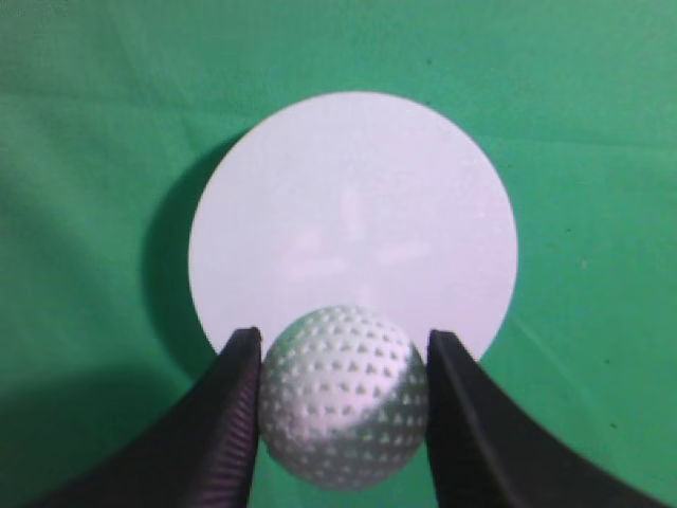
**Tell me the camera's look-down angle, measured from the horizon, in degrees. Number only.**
87

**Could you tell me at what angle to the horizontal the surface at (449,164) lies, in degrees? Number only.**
6

